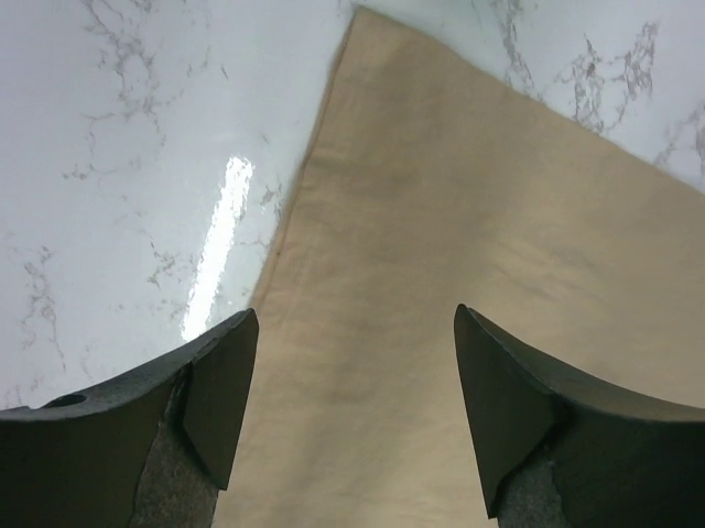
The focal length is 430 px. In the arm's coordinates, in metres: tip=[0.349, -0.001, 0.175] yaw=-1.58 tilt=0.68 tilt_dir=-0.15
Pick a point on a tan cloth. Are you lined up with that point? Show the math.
Tan cloth: at (448, 193)
Where the gripper would land if it went straight down: (330, 244)
Gap right in the picture ≈ 0.086 m
Gap up in the picture ≈ 0.036 m
Picture right, in the arm's axes = (cos(yaw), sin(yaw)) = (cos(-1.58), sin(-1.58)) = (-0.009, -1.000)
Picture up, in the arm's axes = (-sin(yaw), cos(yaw)) = (1.000, -0.009)
Move = gap right × picture right + gap up × picture up = 0.086 × (-0.009, -1.000) + 0.036 × (1.000, -0.009) = (0.035, -0.086) m
Goal = tip + move = (0.349, -0.001) + (0.035, -0.086) = (0.384, -0.087) m
Length of the move = √(0.035² + (-0.086)²) = 0.093 m
Lined up (within 0.02 m)? 0.093 ≥ 0.02, so no
